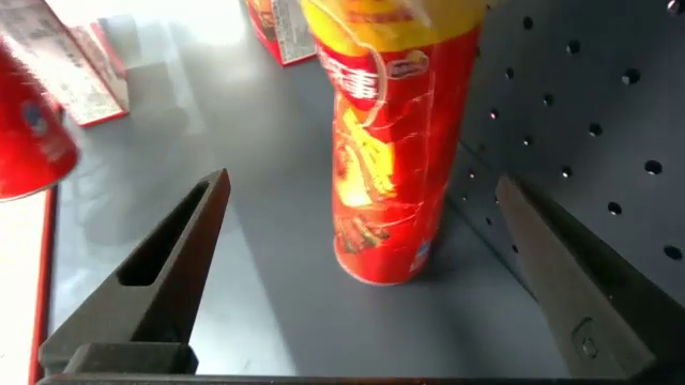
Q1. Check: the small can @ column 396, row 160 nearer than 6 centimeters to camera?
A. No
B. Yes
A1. A

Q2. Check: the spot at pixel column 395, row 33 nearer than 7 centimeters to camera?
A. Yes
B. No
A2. B

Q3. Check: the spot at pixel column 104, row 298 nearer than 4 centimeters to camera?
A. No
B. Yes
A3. A

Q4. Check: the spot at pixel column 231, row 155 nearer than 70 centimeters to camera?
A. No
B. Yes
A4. B

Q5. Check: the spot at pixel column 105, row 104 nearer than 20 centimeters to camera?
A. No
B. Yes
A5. A

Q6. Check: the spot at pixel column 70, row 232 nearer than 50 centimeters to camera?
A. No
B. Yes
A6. B

